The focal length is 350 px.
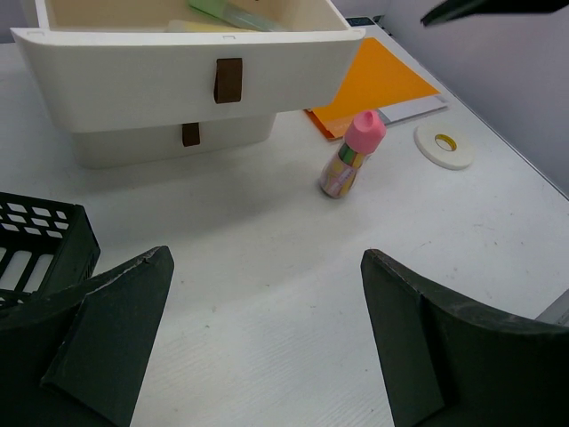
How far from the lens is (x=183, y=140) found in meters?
0.437

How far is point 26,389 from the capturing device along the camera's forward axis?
6.6 centimetres

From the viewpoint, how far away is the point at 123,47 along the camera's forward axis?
227 millimetres

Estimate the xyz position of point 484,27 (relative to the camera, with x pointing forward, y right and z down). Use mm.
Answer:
(703, 422, -386)

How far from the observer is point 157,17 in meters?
0.363

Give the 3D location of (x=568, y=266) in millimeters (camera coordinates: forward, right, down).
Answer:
(530, 447, 76)

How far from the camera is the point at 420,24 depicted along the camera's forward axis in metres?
0.813

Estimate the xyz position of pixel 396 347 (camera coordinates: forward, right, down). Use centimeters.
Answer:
(10.7, 3.7, 4.0)

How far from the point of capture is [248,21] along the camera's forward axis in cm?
37.0

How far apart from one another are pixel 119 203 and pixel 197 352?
199mm

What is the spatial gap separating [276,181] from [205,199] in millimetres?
102

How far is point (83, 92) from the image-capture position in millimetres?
244

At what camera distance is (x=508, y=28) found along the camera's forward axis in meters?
0.672

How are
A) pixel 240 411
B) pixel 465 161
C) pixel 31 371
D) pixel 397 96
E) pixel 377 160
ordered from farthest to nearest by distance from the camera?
pixel 397 96 → pixel 465 161 → pixel 377 160 → pixel 240 411 → pixel 31 371

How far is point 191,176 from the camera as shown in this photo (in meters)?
0.459

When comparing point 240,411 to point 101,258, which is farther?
point 101,258

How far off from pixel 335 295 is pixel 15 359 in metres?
0.375

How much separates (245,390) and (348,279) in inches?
6.90

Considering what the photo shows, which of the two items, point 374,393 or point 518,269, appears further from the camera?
point 518,269

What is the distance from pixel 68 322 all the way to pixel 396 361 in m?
0.091

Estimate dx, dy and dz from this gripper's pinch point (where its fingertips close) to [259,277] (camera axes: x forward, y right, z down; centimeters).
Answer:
(25.4, -1.6, 5.4)

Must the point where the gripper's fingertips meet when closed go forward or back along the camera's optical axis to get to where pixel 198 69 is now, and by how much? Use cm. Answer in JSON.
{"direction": "forward", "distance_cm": 11.3}

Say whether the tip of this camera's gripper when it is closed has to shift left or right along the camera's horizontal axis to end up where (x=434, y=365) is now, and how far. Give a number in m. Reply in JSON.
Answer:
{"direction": "right", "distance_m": 0.042}

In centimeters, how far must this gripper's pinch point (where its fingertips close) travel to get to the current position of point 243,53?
18.5

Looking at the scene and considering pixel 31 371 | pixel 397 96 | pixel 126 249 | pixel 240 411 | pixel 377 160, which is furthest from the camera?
pixel 397 96

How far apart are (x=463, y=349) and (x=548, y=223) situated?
655 mm

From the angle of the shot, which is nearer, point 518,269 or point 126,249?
point 126,249
